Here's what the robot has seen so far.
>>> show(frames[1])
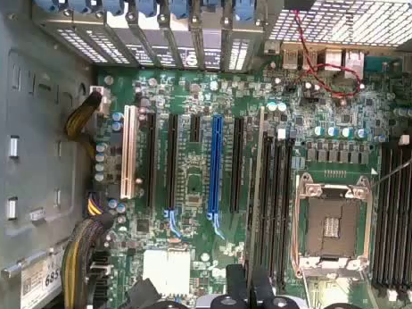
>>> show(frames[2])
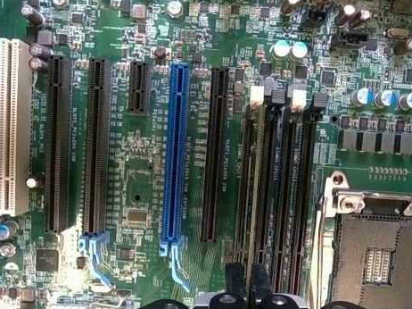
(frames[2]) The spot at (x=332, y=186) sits 18.6 cm from the camera.
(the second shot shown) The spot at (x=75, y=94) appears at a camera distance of 18.5 cm.
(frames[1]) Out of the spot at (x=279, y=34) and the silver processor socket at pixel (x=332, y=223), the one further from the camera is the silver processor socket at pixel (x=332, y=223).
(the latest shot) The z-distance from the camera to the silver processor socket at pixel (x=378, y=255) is 18.9 cm.
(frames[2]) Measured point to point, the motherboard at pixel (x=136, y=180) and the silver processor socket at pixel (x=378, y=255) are 13.9 cm apart.
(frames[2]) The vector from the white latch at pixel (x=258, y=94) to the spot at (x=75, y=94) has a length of 9.4 cm.
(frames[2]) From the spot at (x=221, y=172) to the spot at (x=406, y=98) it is 10.3 cm.
